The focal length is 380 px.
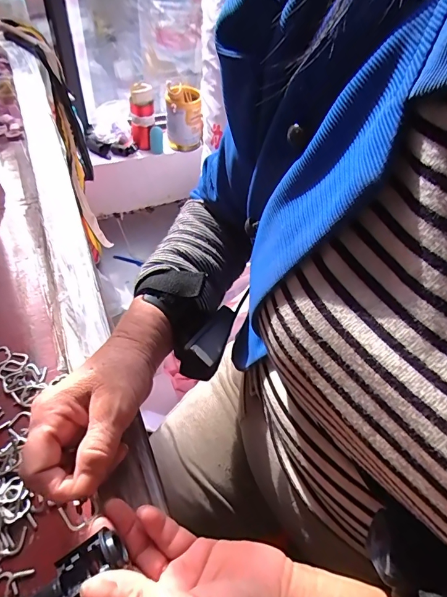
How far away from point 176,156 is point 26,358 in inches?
47.65

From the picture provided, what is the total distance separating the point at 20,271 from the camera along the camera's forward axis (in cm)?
41.3

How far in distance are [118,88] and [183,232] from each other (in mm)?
1283

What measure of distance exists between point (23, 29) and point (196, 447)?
78.0 centimetres

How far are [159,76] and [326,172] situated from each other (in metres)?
1.530

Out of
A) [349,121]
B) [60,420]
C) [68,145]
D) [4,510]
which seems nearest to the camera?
[349,121]

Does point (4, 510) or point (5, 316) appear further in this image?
point (5, 316)

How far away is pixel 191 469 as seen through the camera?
376 mm

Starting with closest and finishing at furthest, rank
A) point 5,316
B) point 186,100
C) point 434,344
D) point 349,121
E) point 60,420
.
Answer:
point 434,344
point 349,121
point 60,420
point 5,316
point 186,100

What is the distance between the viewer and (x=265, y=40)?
0.655 feet

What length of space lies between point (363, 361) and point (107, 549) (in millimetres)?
163

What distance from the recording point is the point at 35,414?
23.0cm

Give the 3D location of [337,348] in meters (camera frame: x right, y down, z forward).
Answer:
(0.054, 0.024, 0.182)

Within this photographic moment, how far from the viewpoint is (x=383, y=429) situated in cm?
17.2

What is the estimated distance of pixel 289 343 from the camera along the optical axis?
20.4 cm

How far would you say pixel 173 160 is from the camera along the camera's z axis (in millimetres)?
1420

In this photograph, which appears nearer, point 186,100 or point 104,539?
point 104,539

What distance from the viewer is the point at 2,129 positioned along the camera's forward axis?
567 millimetres

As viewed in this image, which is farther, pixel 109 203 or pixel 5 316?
pixel 109 203

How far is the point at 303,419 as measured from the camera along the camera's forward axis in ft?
0.876

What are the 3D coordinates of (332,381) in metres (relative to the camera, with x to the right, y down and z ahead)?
(0.053, 0.040, 0.186)

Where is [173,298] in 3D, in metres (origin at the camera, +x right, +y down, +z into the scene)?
(-0.040, 0.000, 0.302)

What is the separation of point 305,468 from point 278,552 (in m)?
0.060
